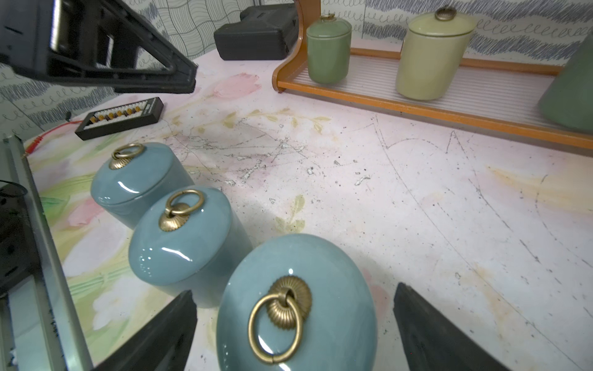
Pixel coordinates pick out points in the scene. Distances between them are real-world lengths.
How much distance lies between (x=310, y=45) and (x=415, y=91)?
18.2 cm

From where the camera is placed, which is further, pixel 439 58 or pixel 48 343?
pixel 439 58

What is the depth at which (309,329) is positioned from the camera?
0.300ft

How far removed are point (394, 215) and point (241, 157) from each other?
0.714 feet

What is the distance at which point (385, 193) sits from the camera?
0.243 metres

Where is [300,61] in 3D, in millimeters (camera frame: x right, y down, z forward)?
(15, -238, 443)

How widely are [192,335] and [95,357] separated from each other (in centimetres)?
16.2

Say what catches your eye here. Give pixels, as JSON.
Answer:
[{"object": "brass ring-knob", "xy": [290, 304]}]

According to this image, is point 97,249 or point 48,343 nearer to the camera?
point 48,343

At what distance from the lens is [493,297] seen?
16.9 cm

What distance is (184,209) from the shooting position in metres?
0.145

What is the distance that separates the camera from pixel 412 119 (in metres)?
0.320

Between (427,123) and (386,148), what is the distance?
8.5 cm

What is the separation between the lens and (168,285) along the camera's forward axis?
5.19 inches

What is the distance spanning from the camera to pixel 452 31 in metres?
0.255

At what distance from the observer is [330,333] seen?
9.1 cm

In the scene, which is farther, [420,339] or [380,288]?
[380,288]

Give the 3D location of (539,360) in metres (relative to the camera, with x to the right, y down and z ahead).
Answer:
(0.170, 0.115, 0.144)
